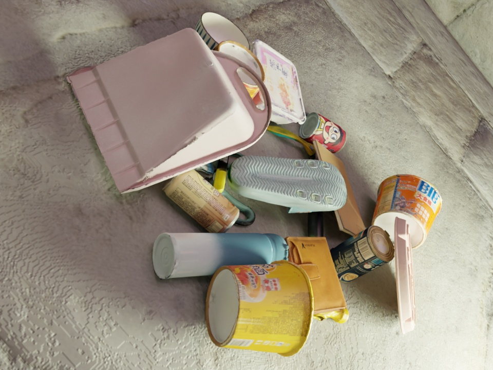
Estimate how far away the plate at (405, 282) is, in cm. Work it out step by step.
Edges: (400, 218), (408, 332)
True size across the line of sight ≈ 22.7 cm
Size in pixels = √((408 − 400)² + (332 − 218)²) = 114 px
Focal length ≈ 470 px
Distance = focal length × true size / size in pixels = 470 × 22.7 / 114 = 93.6 cm
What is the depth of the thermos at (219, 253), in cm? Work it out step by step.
Edges: (151, 255), (287, 255)
True size across the line of sight ≈ 20.7 cm
Size in pixels = 287 − 151 = 136 px
Distance = focal length × true size / size in pixels = 470 × 20.7 / 136 = 71.5 cm
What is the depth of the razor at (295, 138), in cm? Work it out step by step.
Edges: (269, 125), (315, 154)
True size across the line of sight ≈ 11.7 cm
Size in pixels = √((315 − 269)² + (154 − 125)²) = 54 px
Distance = focal length × true size / size in pixels = 470 × 11.7 / 54 = 101.8 cm
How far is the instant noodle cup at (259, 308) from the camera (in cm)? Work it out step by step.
Edges: (205, 308), (313, 308)
True size across the line of sight ≈ 15.4 cm
Size in pixels = 313 − 205 = 108 px
Distance = focal length × true size / size in pixels = 470 × 15.4 / 108 = 67.0 cm
